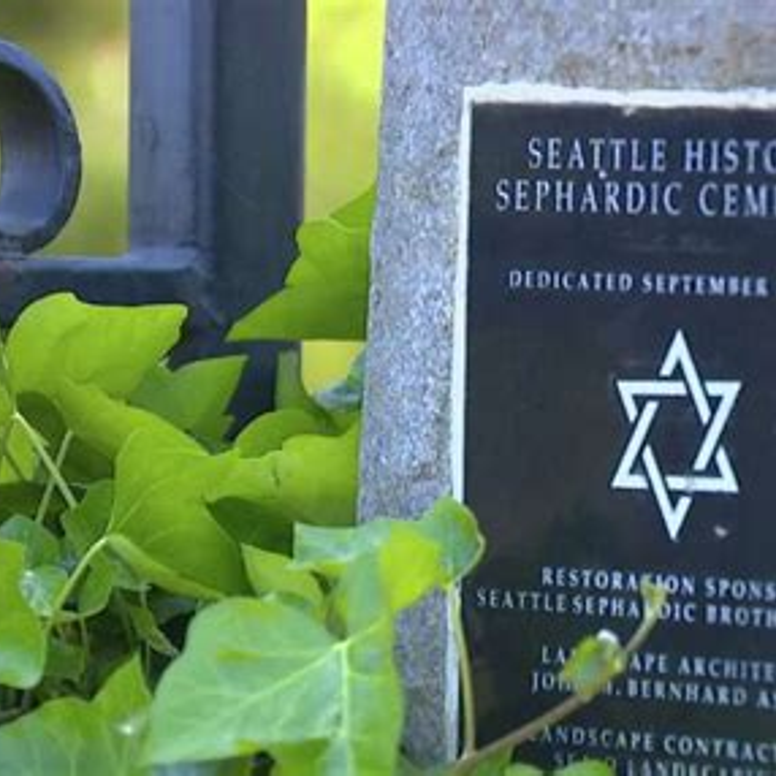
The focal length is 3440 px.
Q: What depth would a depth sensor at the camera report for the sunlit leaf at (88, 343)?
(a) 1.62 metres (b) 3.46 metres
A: (a) 1.62 metres
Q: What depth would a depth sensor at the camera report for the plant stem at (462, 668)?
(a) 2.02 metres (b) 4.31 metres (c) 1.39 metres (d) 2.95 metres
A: (c) 1.39 metres
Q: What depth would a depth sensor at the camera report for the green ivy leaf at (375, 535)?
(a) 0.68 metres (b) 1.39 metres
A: (b) 1.39 metres
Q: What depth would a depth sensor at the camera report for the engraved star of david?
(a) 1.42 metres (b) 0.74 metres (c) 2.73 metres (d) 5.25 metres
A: (a) 1.42 metres
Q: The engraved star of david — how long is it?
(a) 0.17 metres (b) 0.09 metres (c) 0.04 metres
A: (b) 0.09 metres
